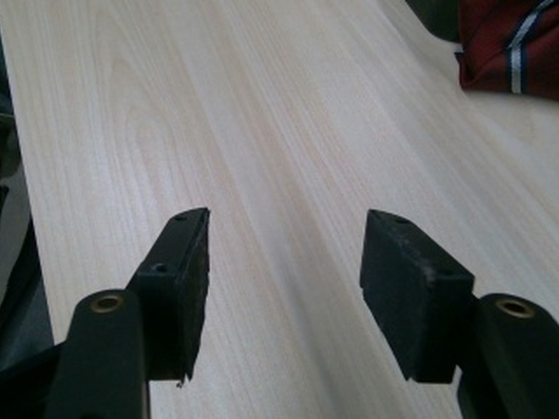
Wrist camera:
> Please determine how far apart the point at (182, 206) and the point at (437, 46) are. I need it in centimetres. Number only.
15.4
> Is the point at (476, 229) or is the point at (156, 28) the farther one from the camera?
point at (156, 28)
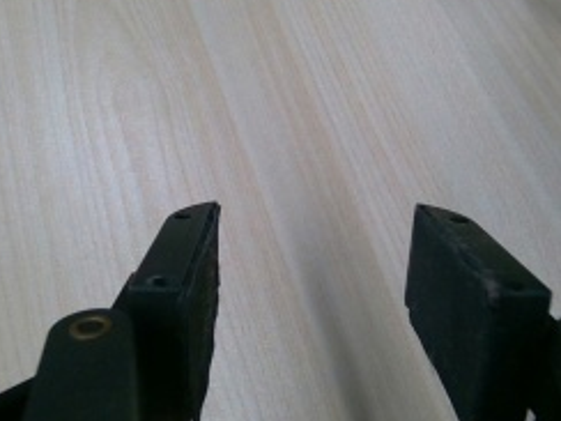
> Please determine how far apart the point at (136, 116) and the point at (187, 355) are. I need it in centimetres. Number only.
12.8
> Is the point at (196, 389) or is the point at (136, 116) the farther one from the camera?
point at (136, 116)
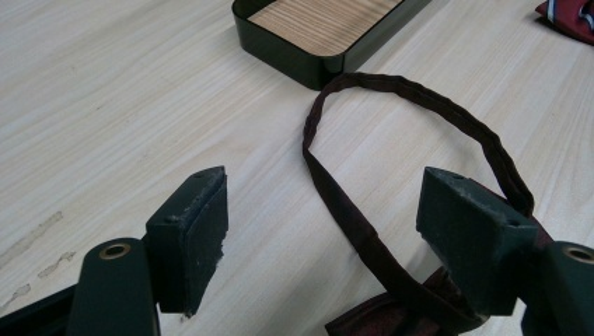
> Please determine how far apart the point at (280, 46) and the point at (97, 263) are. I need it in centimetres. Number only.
18.0
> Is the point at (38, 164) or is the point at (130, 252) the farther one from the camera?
point at (38, 164)
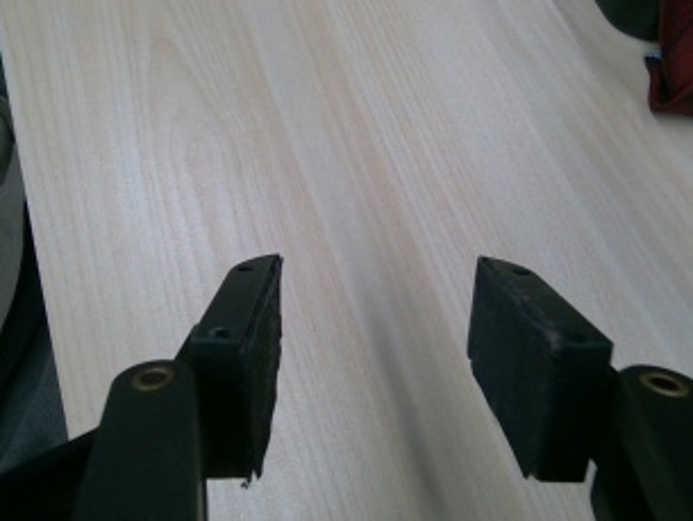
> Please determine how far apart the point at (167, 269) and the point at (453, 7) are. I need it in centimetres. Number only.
14.6
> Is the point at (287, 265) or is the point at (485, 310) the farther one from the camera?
point at (287, 265)
